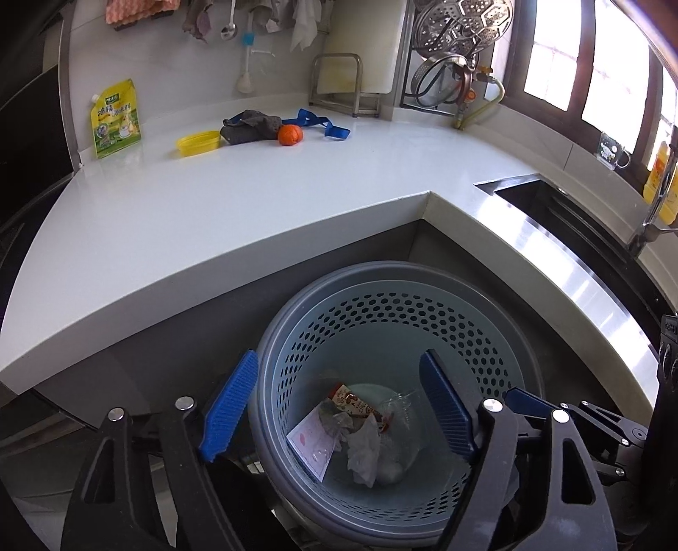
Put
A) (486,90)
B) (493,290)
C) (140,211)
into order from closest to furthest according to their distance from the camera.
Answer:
1. (140,211)
2. (493,290)
3. (486,90)

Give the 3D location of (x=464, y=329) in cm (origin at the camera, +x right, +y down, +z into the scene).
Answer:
(14.9, 5.5, 28.0)

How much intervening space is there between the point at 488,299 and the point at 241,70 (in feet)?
2.408

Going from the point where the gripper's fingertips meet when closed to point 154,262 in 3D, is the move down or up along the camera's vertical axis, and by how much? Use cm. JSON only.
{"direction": "up", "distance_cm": 4.9}

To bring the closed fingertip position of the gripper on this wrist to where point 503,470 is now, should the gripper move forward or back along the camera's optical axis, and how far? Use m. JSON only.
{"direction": "back", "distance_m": 0.087}

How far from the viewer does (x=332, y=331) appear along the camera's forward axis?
0.295 meters

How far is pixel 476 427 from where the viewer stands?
63mm

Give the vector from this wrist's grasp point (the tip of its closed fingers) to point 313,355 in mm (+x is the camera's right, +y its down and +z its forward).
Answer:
(-29, 49, 162)

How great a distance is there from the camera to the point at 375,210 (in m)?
0.227

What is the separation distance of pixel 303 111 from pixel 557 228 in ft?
2.081

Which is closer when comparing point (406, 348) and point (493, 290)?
point (493, 290)

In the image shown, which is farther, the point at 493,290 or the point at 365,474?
the point at 365,474

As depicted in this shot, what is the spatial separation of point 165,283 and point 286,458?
0.457ft

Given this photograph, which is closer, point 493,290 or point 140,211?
point 140,211

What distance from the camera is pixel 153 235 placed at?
0.169 m

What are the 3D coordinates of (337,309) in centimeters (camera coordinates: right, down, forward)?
(-0.2, 2.8, 27.6)

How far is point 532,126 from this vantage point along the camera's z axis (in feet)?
1.603

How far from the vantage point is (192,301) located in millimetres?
167

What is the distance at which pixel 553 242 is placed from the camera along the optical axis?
0.752 feet

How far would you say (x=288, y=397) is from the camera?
0.798ft

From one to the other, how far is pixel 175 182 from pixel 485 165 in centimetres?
49.3

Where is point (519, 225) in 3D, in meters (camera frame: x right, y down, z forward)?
(0.208, -0.067, 0.241)

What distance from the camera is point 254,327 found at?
24.2 centimetres

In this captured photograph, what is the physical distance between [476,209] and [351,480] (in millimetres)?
393

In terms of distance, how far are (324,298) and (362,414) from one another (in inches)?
9.16

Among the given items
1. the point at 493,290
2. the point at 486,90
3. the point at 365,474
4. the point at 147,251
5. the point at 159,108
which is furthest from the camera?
the point at 486,90

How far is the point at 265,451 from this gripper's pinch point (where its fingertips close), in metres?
0.089
